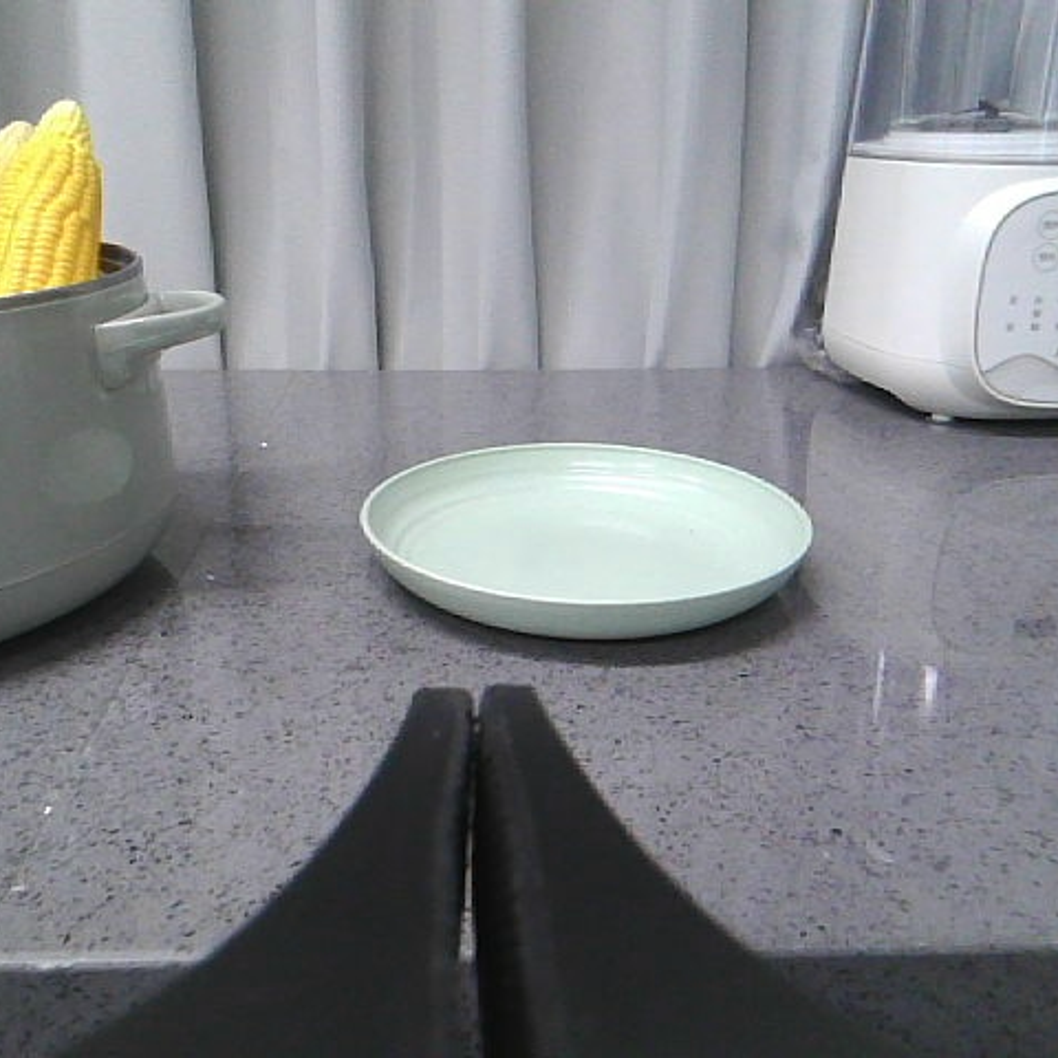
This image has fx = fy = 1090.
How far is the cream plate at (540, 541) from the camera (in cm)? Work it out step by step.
True size ≈ 18.8 cm
Opposite edges: (371, 541), (810, 541)
Size in the image = 810 - 371 = 439 px
Distance = focal length × true size / size in the image = 1090 × 18.8 / 439 = 46.7 cm
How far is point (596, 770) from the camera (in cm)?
35.2
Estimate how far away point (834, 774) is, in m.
0.351
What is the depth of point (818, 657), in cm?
42.3
